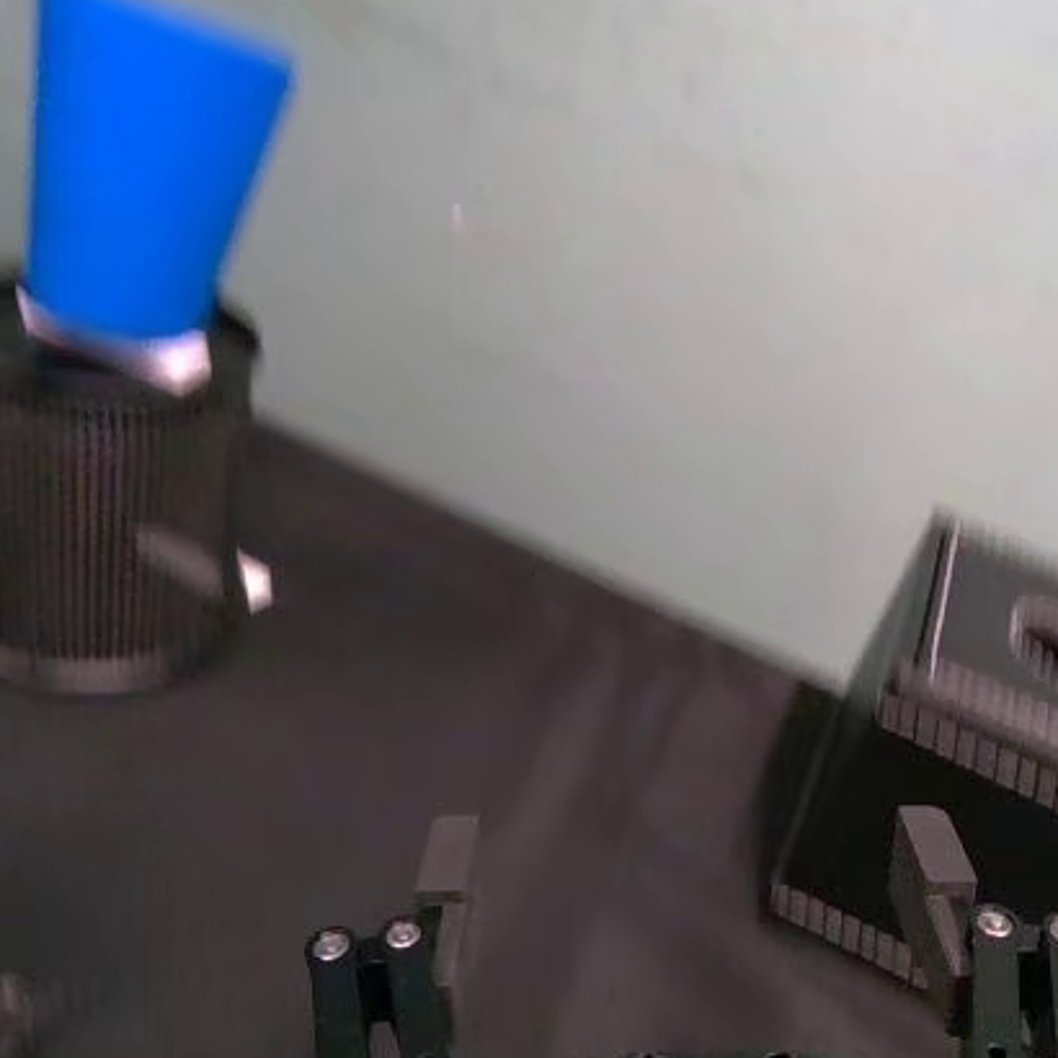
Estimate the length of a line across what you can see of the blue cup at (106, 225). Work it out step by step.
Real size: about 8.9 cm
Opposite edges: (71, 348), (171, 6)
Size in the image = sqrt((171 - 71)^2 + (348 - 6)^2) = 356 px
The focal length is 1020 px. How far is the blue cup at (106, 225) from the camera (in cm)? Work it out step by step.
Distance = focal length * real size / size in the image = 1020 * 8.9 / 356 = 25.5 cm
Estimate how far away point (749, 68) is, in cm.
62.7
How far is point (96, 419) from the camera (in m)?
0.25
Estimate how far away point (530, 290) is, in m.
0.72
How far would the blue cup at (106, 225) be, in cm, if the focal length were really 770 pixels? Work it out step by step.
Distance = focal length * real size / size in the image = 770 * 8.9 / 356 = 19.2 cm
